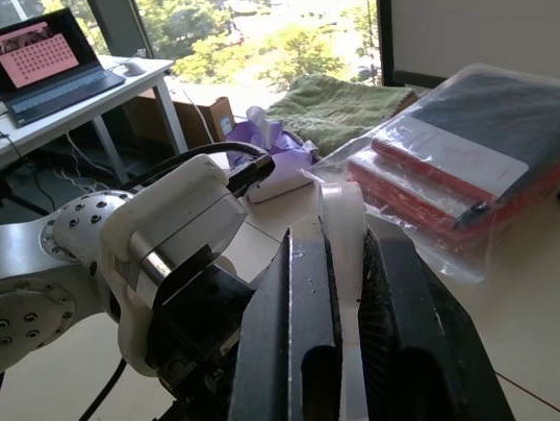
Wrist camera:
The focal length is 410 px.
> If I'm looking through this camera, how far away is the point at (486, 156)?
39.8 cm
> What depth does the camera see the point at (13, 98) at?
99.6 cm
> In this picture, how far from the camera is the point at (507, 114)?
43.8 cm
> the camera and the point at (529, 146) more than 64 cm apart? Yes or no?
no
